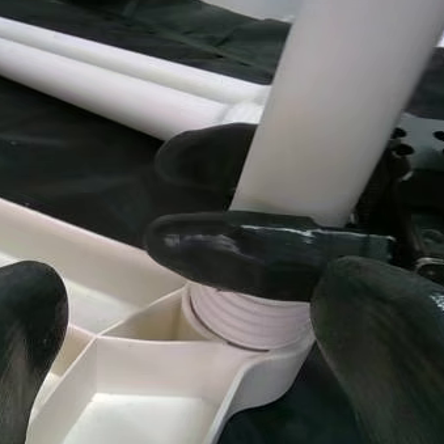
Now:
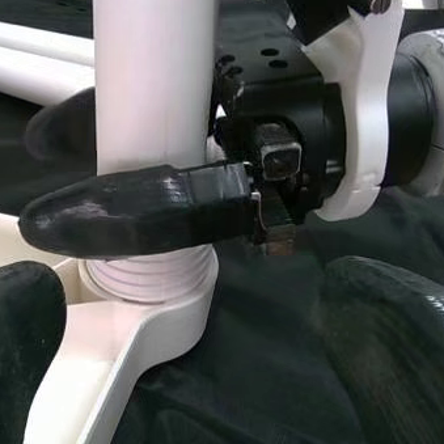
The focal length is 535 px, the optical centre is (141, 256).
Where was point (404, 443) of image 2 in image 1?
on the gripper
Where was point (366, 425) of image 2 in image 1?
on the gripper
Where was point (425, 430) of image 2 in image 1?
on the gripper
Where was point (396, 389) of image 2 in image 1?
on the gripper
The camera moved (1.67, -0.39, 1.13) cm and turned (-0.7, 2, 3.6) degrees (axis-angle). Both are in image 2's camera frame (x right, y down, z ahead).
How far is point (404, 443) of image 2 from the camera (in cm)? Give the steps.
Same point in image 1: it moves with the camera, so can't triangulate
Depth ≈ 7.2 cm
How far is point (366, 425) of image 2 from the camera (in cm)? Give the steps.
Same point in image 1: it moves with the camera, so can't triangulate
Depth ≈ 8.3 cm
